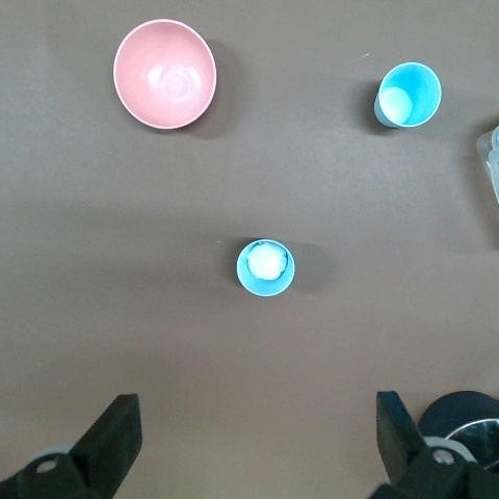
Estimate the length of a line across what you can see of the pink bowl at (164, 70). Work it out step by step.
Actual size: about 13.2 cm
Edge pixels: (113, 73), (215, 73)
Apparent size = 215 - 113 = 102 px
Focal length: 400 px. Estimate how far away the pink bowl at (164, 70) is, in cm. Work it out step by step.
Depth = focal length * actual size / apparent size = 400 * 13.2 / 102 = 51.8 cm
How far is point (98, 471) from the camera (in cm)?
11.6
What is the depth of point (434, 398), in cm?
64.6
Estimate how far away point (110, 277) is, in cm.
61.5
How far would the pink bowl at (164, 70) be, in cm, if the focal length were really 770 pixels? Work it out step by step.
Depth = focal length * actual size / apparent size = 770 * 13.2 / 102 = 99.6 cm
